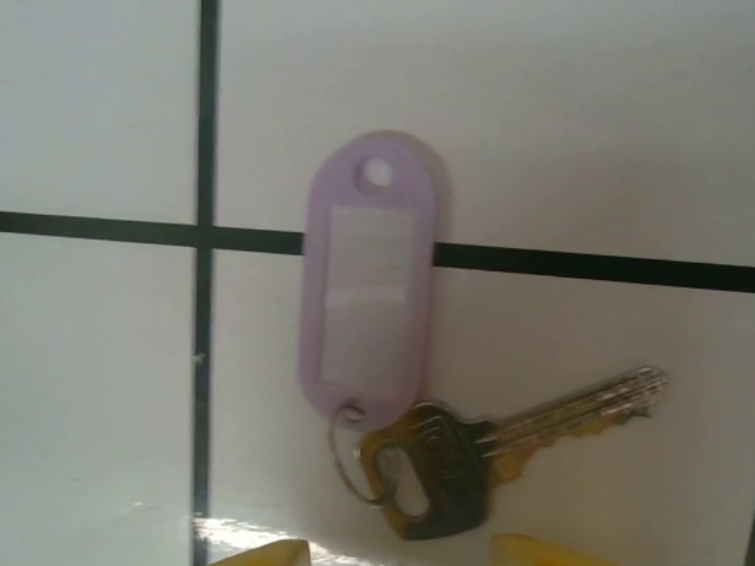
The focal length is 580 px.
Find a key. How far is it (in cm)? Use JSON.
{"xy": [460, 457], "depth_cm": 10.1}
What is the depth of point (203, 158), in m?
0.101
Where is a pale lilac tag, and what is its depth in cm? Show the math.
Location: (369, 235)
Opposite edges: (304, 277), (428, 287)
Apparent size = √((428 - 304)² + (287 - 277)²) = 124 px
Physical size ≈ 2.2 cm
Distance = focal length · physical size / apparent size = 580 · 2.2 / 124 = 10.3 cm
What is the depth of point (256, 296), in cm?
10.3
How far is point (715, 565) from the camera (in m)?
0.096
